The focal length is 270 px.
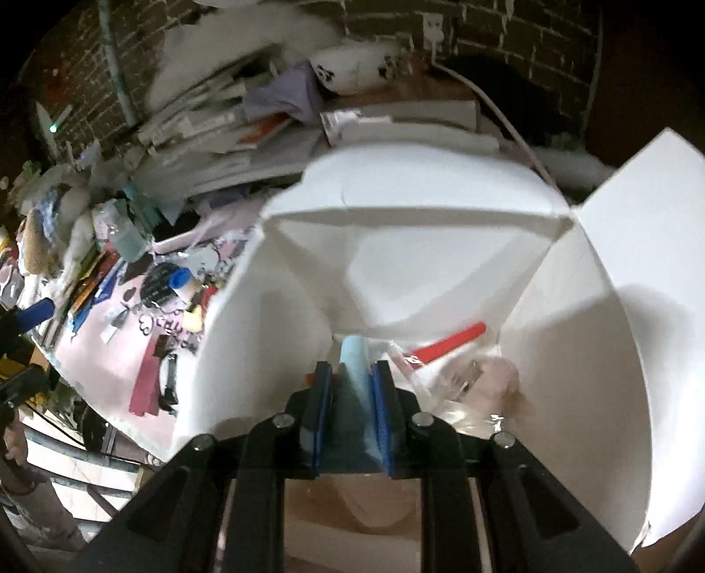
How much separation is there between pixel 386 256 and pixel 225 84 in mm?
368

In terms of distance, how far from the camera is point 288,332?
141mm

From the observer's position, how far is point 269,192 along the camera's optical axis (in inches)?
13.04

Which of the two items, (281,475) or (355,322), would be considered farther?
(355,322)

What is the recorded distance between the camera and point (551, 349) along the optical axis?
0.380ft

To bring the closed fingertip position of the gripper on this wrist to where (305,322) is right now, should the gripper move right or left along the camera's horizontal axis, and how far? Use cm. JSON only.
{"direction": "left", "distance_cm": 2.9}

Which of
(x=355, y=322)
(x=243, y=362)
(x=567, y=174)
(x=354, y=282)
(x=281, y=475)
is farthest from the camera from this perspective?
(x=567, y=174)

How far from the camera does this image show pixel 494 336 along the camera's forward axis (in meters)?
0.18

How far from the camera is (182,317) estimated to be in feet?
0.86

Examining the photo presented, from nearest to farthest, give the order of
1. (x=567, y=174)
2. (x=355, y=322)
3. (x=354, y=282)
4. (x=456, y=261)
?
(x=456, y=261) → (x=354, y=282) → (x=355, y=322) → (x=567, y=174)

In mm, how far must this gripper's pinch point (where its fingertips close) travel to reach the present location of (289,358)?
36

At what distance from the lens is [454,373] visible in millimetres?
163

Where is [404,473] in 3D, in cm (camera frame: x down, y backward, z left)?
(5.0, -6.5, -1.5)

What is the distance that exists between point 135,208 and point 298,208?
367 mm

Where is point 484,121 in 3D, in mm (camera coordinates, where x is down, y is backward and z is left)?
(-162, -187, -122)

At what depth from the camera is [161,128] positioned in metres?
0.27

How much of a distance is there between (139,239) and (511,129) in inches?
19.90

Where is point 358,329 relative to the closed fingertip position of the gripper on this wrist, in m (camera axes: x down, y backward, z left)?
(-0.015, -0.057, -0.003)

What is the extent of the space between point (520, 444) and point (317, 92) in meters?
0.36

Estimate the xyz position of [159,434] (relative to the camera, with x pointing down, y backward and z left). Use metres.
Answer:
(0.132, -0.188, 0.187)

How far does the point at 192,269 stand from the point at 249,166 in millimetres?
148

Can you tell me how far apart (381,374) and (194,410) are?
77 mm

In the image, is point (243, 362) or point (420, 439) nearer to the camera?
point (420, 439)

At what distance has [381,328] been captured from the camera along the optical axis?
18.1cm

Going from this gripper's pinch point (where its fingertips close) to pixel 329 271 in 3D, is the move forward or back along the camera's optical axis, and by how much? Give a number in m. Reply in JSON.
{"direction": "forward", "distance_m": 0.020}

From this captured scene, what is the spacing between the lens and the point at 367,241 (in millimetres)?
129

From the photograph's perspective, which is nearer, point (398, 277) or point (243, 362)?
point (243, 362)
